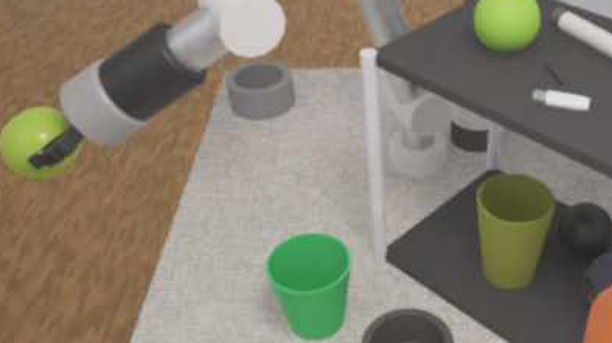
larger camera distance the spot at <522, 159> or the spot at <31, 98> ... The spot at <31, 98>.
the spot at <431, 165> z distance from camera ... 96 cm.
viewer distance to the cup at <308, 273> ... 80 cm.
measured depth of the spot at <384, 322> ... 72 cm.
